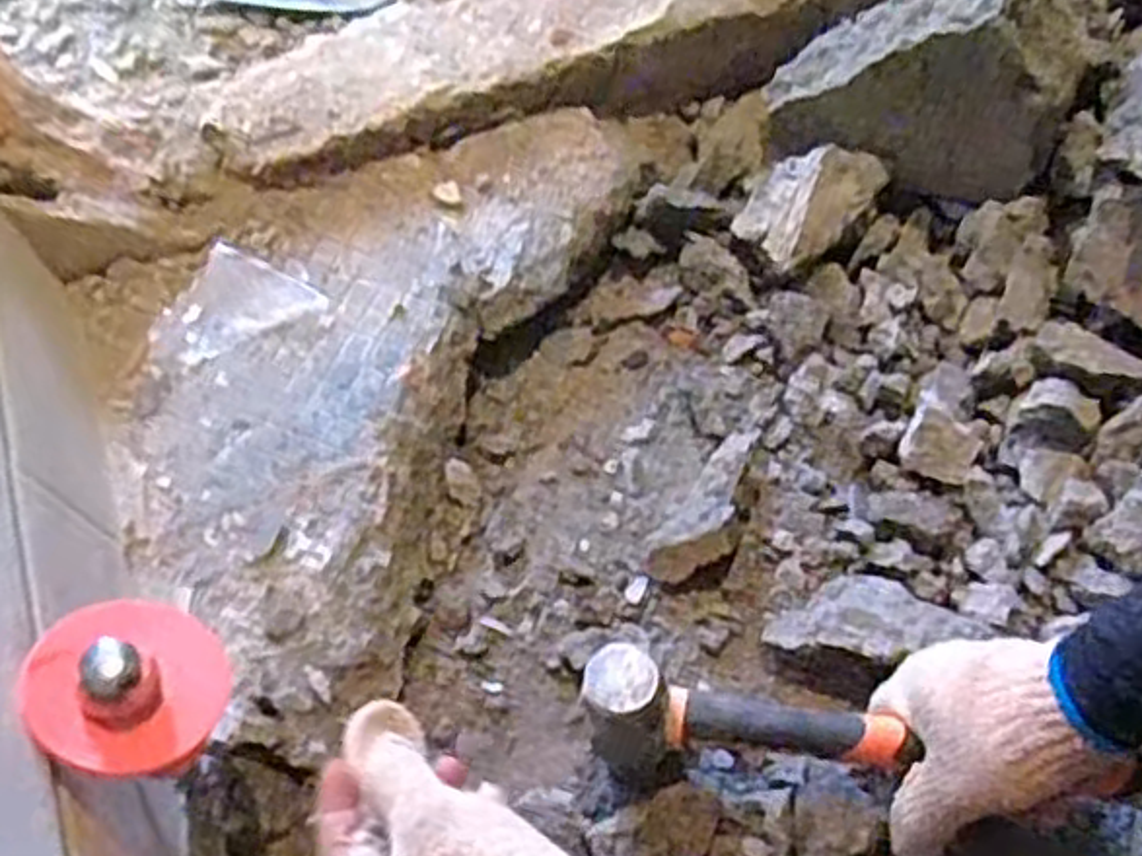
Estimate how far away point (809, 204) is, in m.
0.711
